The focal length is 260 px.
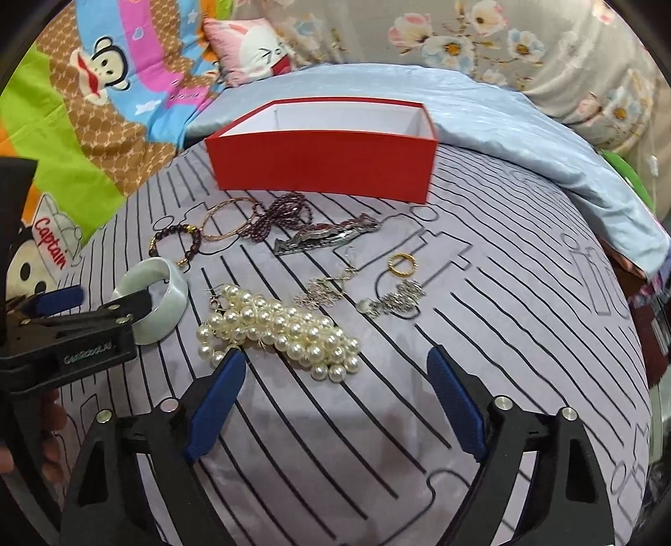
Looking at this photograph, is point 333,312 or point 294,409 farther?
point 333,312

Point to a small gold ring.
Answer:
(404,266)

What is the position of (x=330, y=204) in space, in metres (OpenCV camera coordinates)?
(-0.006, -0.071, 0.230)

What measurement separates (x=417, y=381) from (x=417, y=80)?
948 mm

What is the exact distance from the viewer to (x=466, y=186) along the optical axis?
0.820 ft

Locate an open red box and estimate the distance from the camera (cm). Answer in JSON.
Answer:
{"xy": [323, 168], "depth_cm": 22.3}

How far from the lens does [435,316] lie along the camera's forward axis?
0.155 metres

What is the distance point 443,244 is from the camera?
193mm

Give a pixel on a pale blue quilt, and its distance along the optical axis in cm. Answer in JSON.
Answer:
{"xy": [524, 126], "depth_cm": 40.4}

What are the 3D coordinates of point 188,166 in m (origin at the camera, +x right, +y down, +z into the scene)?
(-0.227, -0.179, 0.324)

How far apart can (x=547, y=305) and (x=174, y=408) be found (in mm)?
230

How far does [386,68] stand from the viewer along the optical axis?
0.752 meters

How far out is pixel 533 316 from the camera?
0.146m

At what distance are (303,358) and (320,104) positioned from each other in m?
0.359

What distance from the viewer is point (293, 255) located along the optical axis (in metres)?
0.193

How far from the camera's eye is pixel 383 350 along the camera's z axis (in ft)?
0.471

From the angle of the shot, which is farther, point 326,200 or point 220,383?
point 326,200

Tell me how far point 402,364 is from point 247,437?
9.4 cm

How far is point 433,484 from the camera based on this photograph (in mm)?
93

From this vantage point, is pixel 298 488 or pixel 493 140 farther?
pixel 493 140
